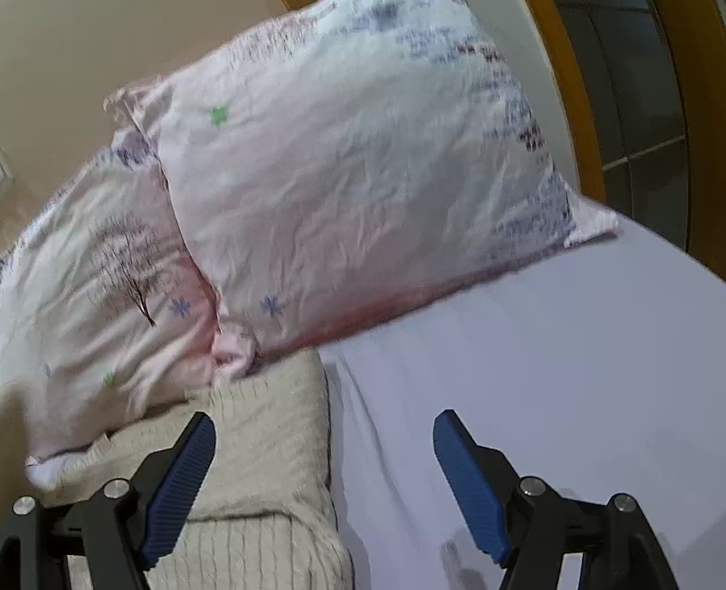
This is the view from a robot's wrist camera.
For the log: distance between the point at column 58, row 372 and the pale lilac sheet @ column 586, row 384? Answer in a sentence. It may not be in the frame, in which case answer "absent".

The real-world distance between the point at column 58, row 372 and the pale lilac sheet @ column 586, row 384 is approximately 55.3 centimeters.

